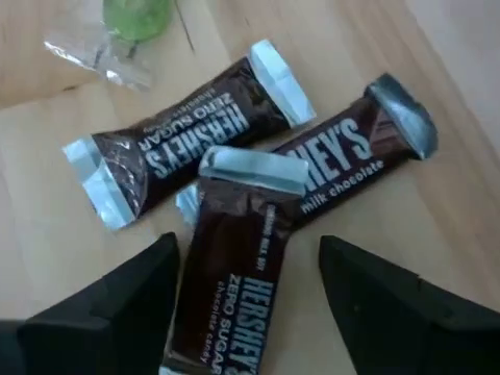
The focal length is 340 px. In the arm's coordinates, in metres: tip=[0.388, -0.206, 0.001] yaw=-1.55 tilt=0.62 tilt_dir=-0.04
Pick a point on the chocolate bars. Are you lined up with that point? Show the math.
Chocolate bars: at (195, 141)
Spot straight below the gripper: (250, 249)
Gap right in the picture: about -0.018 m
Gap up in the picture: about 0.032 m
Picture right, in the arm's axes = (cos(yaw), sin(yaw)) = (cos(-1.55), sin(-1.55)) = (0.021, -1.000)
Picture up, in the arm's axes = (-sin(yaw), cos(yaw)) = (1.000, 0.021)
Move = gap right * picture right + gap up * picture up = -0.018 * (0.021, -1.000) + 0.032 * (1.000, 0.021) = (0.032, 0.019) m
New position = tip + move = (0.388, -0.206) + (0.032, 0.019) = (0.420, -0.187) m
Length of the move = sqrt(0.032^2 + 0.019^2) = 0.037 m
Lined up (within 0.02 m)? 0.037 >= 0.02, so no
